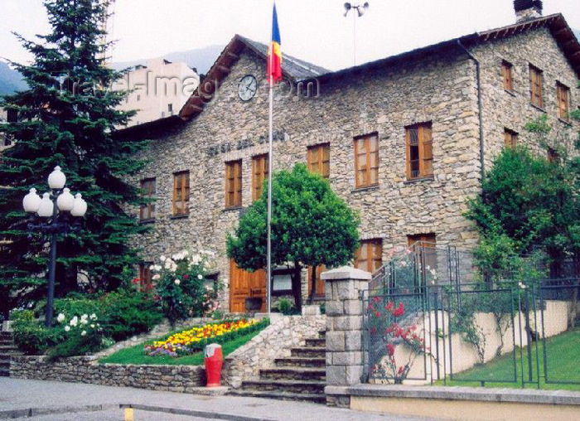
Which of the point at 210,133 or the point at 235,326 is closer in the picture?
the point at 235,326

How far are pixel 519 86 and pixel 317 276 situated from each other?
8323 millimetres

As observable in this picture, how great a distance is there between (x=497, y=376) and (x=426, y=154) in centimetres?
963

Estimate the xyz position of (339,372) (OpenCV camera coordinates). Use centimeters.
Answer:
(80, 263, 1104)

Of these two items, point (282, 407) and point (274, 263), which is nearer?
point (282, 407)

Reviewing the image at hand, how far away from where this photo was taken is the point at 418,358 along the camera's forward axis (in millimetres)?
11336

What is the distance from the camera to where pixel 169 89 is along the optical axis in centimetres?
4931

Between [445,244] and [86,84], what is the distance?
13.2 meters

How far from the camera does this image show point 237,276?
73.7 ft

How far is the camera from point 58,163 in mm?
21781

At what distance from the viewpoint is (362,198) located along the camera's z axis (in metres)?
19.7

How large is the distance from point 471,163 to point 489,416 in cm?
953

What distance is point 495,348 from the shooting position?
13.2 m

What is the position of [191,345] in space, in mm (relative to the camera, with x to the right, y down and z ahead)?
(-2179, 2988, 15102)

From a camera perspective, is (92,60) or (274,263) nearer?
(274,263)

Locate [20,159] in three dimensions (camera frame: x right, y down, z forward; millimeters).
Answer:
(-8658, -1636, 21844)

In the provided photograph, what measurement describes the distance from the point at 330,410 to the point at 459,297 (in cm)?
302

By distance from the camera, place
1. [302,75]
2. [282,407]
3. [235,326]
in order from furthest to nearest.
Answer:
[302,75]
[235,326]
[282,407]

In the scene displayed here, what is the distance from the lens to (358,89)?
20.3m

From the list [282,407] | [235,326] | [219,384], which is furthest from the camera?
[235,326]

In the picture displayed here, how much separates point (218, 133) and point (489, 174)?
32.9ft

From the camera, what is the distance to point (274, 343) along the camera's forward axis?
1433 cm

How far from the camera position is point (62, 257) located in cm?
2150
